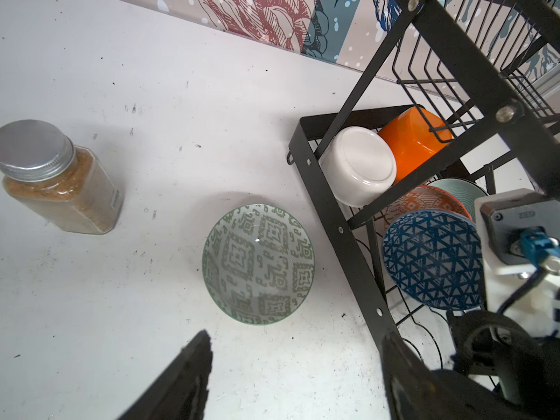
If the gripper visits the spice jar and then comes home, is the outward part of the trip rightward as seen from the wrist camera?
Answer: no
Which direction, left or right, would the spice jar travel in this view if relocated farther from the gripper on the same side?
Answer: left
